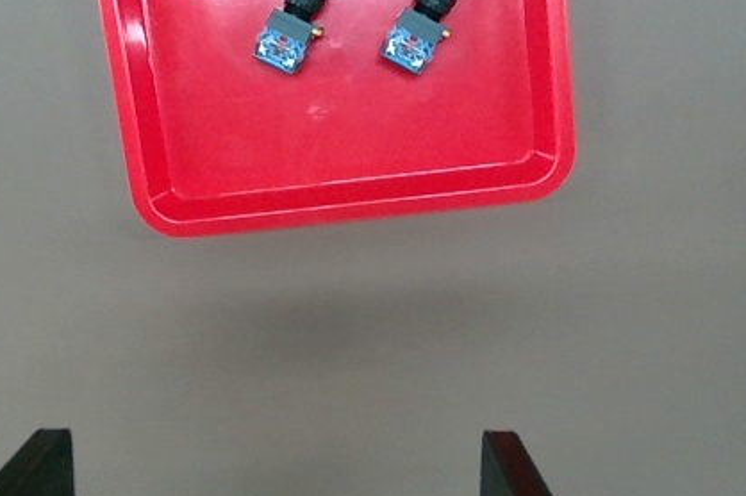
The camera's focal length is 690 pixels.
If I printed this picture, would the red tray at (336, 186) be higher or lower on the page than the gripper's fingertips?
In the picture, the red tray at (336, 186) appears higher than the gripper's fingertips.

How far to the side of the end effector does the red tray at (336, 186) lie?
The lateral shift required before the jaws line up with the red tray at (336, 186) is 0.020 m to the right.

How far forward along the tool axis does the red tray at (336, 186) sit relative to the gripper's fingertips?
Along the gripper's pointing direction, the red tray at (336, 186) lies ahead of the fingertips by 0.380 m.

